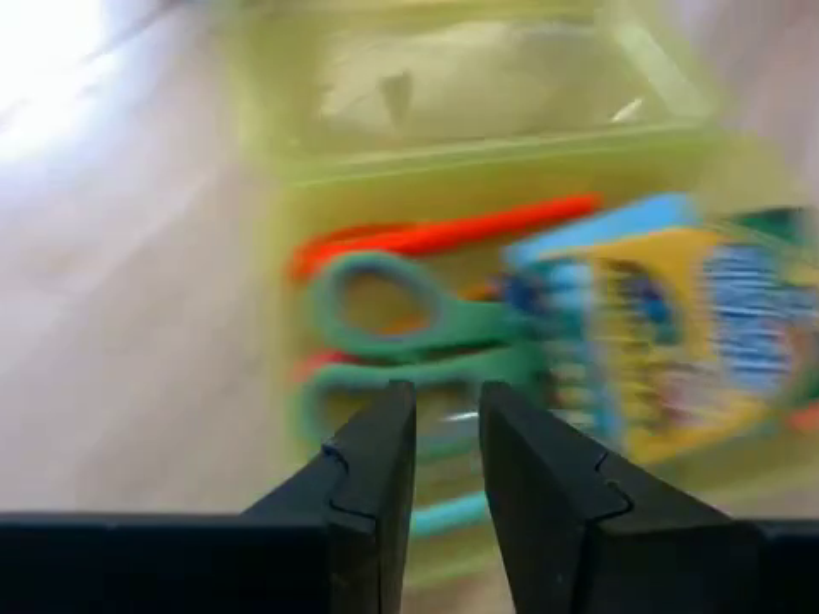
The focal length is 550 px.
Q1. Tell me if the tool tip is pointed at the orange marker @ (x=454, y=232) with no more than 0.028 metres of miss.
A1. yes

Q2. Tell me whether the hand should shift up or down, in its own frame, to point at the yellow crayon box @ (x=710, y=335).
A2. down

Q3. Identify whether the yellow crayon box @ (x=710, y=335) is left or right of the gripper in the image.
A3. right

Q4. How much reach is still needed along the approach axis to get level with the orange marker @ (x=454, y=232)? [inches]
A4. about 5.4 inches

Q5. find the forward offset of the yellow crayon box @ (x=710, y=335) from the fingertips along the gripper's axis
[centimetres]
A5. about 8.8 centimetres

